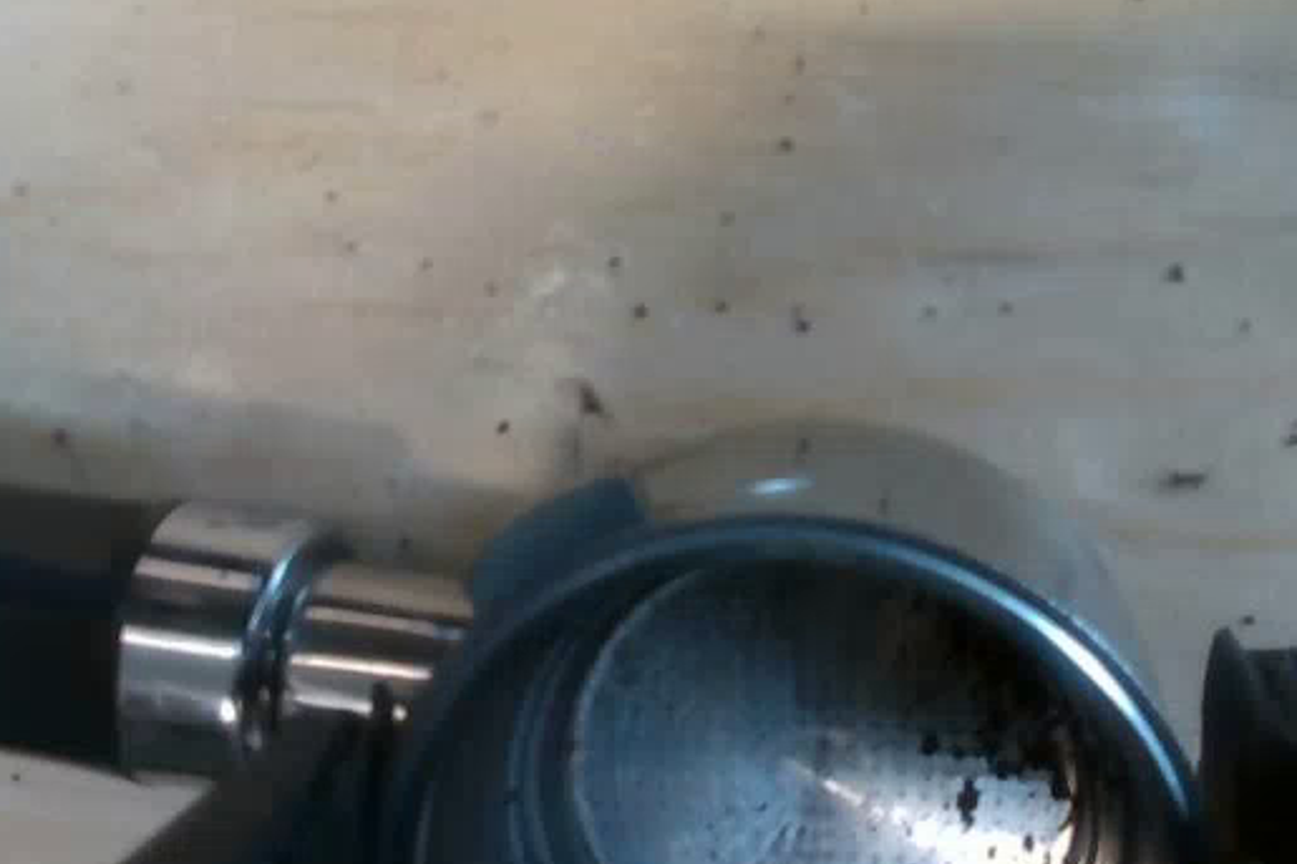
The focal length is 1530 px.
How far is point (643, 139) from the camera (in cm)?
13.1
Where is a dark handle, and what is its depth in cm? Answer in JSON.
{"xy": [41, 560], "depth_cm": 13.6}
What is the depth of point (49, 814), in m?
0.17
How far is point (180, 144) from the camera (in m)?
0.14
